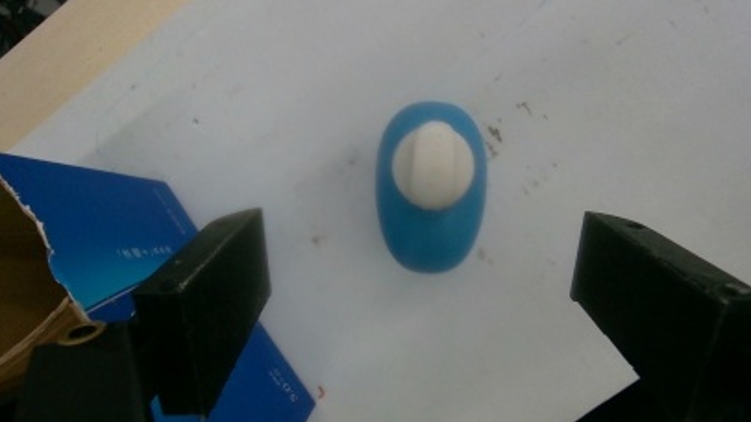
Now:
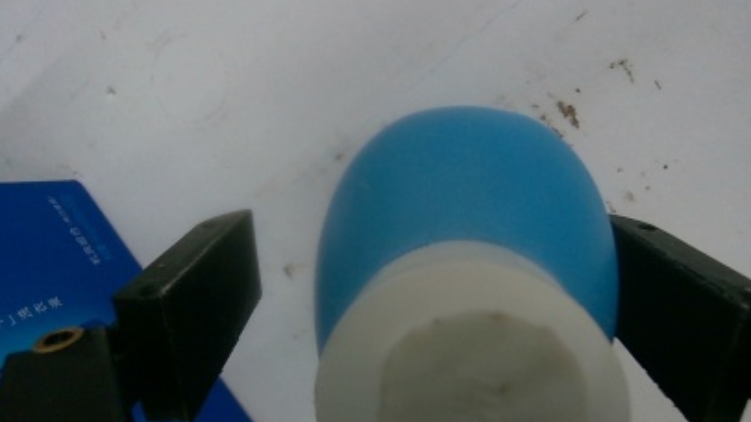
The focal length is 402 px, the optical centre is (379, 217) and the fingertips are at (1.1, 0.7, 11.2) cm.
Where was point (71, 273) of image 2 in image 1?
[170, 234]
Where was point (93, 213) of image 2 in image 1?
[174, 203]
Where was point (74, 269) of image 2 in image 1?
[171, 233]
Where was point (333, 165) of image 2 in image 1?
[348, 167]
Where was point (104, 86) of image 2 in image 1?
[191, 118]
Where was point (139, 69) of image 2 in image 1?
[217, 107]
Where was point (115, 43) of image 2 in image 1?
[202, 90]
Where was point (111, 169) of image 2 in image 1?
[190, 173]
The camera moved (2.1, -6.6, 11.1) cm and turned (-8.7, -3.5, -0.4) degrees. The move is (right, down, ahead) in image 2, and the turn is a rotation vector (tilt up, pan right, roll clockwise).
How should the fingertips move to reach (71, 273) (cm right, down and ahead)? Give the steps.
In image 1: (170, 234)
Lens distortion: small
With the camera's turn undone = (170, 234) rotated by (8.7, 3.5, 0.4) degrees = (199, 172)
Parallax in x = 199 - 71 = 128 px
Pixels from centre = 199 - 379 = -180 px
Depth = (focal length · move right - pixels from centre · move ahead) / parallax = (402 · 2.1 - (-180) · 11.1) / 128 = (844.2 - (-1998)) / 128 = 2842.2 / 128 = 22.2 cm
Right of the camera ≈ -17.2 cm
Down from the camera ≈ 3.1 cm
From the fingertips = (right, down, depth) - fingertips = (-17.2, 3.1, 22.2) - (1.1, 0.7, 11.2) = (-18.3, 2.4, 11.0) cm
Would the fingertips close on that exact spot? no
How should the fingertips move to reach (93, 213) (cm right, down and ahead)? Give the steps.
In image 1: (174, 203)
Lens distortion: small
With the camera's turn undone = (174, 203) rotated by (8.7, 3.5, 0.4) degrees = (201, 141)
Parallax in x = 201 - 93 = 108 px
Pixels from centre = 201 - 379 = -178 px
Depth = (focal length · move right - pixels from centre · move ahead) / parallax = (402 · 2.1 - (-178) · 11.1) / 108 = (844.2 - (-1975.8)) / 108 = 2820 / 108 = 26.1 cm
Right of the camera ≈ -18.8 cm
Down from the camera ≈ -0.3 cm
From the fingertips = (right, down, depth) - fingertips = (-18.8, -0.3, 26.1) - (1.1, 0.7, 11.2) = (-19.9, -1.0, 14.9) cm
Would the fingertips close on that exact spot? no
